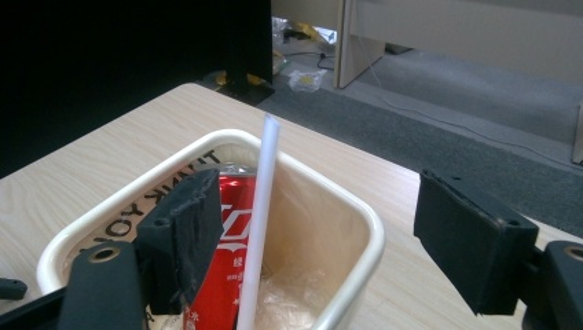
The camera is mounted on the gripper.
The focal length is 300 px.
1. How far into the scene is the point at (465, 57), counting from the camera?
4.4 feet
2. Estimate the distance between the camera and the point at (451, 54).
4.4 feet
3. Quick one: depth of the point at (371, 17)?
4.9 feet
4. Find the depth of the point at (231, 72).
5.4 feet
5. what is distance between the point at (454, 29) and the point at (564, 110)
2.8 feet
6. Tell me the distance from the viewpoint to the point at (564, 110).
5.2 feet
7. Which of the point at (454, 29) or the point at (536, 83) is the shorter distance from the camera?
the point at (454, 29)
